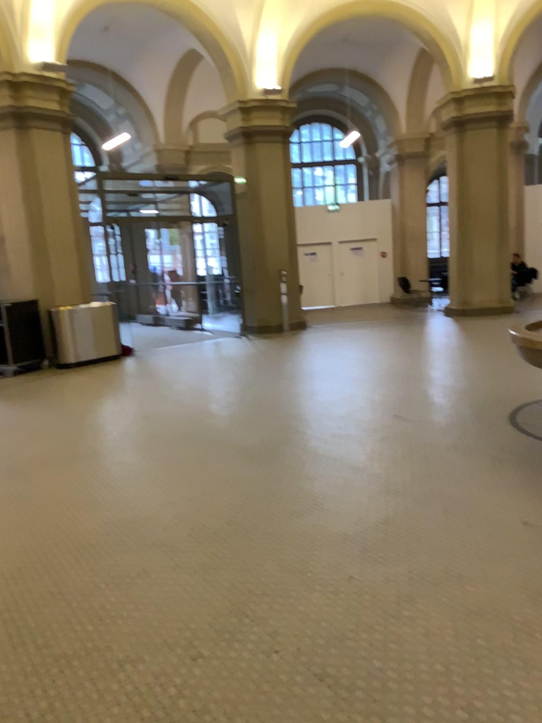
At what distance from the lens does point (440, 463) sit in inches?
166

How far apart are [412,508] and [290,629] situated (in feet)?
4.35

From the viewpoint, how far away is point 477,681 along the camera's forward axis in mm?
2102

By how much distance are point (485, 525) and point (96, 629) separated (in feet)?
6.72

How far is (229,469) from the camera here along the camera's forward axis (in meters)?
4.45

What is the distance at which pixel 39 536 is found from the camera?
137 inches

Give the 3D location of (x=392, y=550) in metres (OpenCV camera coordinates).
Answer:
(0.61, 0.98, 3.05)

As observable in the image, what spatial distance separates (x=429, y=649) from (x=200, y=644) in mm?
898

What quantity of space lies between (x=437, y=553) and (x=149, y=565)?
4.79 feet

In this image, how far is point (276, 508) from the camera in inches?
145

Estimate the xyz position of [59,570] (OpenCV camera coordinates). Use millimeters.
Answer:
(-1096, 1086, 3076)

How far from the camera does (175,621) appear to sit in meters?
2.57

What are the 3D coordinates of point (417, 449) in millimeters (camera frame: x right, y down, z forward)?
(1109, 682, 4547)

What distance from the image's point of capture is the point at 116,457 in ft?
15.9

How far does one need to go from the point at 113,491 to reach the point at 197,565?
4.32 feet

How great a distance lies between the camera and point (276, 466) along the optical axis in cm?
445

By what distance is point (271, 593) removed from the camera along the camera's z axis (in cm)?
274
